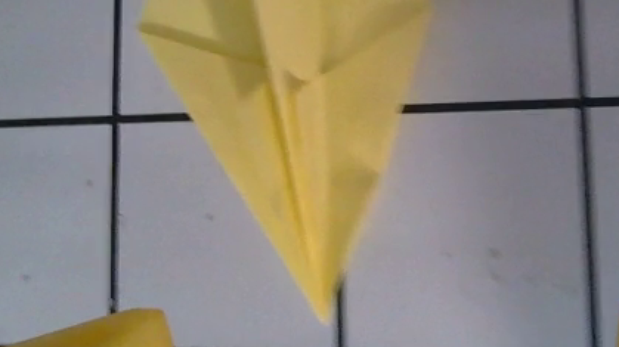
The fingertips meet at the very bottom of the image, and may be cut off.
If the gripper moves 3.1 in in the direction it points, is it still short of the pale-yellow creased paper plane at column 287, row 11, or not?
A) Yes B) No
A) Yes

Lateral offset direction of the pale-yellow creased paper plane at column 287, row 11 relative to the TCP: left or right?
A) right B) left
B) left

